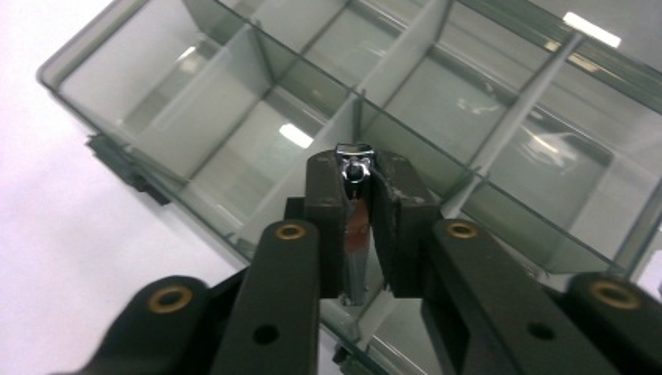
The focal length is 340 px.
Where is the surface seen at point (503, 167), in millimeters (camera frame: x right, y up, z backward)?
(75, 8, -147)

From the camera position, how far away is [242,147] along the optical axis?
0.15 metres

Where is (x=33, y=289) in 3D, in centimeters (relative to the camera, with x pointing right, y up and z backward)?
(-12.7, -4.4, -14.4)

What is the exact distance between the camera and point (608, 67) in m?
0.12

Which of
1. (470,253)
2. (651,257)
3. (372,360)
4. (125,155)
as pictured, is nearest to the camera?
(470,253)

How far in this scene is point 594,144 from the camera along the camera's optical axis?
0.15m

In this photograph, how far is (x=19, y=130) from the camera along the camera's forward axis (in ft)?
0.54

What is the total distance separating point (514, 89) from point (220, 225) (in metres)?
0.14

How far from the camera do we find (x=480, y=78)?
15.7 centimetres

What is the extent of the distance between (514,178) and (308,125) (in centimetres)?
9.3

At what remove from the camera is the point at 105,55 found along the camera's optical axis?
0.14 m

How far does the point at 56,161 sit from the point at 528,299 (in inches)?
7.61

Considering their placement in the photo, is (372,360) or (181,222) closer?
(372,360)

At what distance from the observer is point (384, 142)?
0.433 ft

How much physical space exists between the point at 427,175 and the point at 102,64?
0.14m

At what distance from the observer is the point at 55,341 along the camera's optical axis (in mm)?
138

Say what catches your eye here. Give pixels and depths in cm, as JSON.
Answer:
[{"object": "open grey compartment box", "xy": [234, 117], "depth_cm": 15.0}, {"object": "small metal nail clipper", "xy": [353, 167], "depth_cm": 9.9}]
